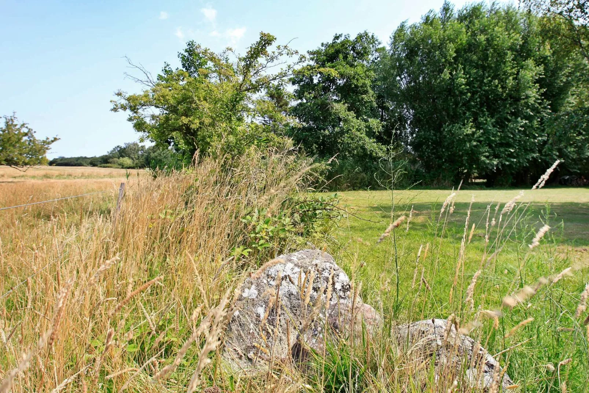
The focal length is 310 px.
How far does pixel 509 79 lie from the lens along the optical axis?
18.1 m

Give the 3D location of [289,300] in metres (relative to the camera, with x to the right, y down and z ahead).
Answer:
(-0.03, 0.77, 2.31)

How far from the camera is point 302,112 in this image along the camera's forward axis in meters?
17.9

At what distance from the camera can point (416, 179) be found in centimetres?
1955

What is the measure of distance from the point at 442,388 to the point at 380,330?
34 centimetres

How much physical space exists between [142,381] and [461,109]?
2140cm

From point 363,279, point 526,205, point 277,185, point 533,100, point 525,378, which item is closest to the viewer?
point 525,378

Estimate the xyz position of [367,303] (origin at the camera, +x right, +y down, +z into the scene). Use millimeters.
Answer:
(524, 770, 2264)

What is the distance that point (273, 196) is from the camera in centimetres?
372

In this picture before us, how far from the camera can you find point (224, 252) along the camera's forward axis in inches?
112

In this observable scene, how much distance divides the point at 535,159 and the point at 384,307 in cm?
2421

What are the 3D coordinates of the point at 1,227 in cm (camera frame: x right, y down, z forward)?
(-355, 37, 380)

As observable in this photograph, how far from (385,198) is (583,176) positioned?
19.8 m

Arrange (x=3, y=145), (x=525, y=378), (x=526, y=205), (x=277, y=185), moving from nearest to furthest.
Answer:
(x=525, y=378), (x=526, y=205), (x=277, y=185), (x=3, y=145)

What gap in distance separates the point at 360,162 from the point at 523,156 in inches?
397

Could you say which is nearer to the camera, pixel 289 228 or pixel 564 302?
pixel 564 302

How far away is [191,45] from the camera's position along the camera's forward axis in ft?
51.2

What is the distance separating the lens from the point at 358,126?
17922 mm

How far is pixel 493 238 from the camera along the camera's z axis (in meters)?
5.90

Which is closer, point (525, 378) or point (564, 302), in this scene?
point (525, 378)

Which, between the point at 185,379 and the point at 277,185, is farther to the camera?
the point at 277,185

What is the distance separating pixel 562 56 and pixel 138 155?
3606cm

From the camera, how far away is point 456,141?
1881 cm
